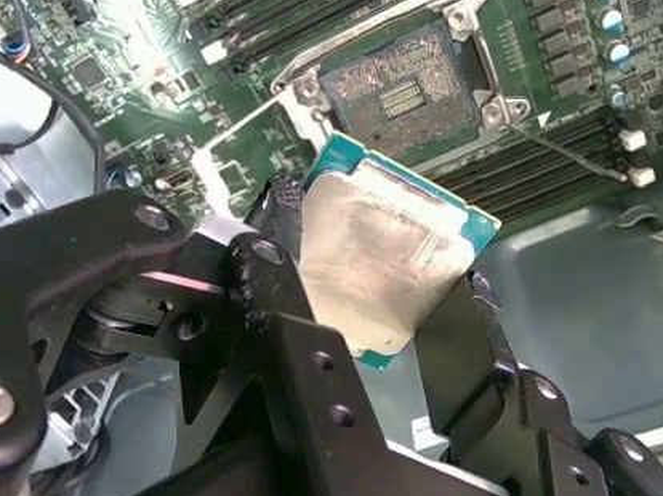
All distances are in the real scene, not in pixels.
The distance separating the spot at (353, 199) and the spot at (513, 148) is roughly 18.7 centimetres.
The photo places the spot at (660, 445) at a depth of 19.9 centimetres.
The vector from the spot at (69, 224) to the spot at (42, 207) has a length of 27.7 centimetres.
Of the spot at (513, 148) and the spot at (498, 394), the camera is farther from the spot at (513, 148).
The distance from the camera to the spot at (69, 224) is 9.2 centimetres.
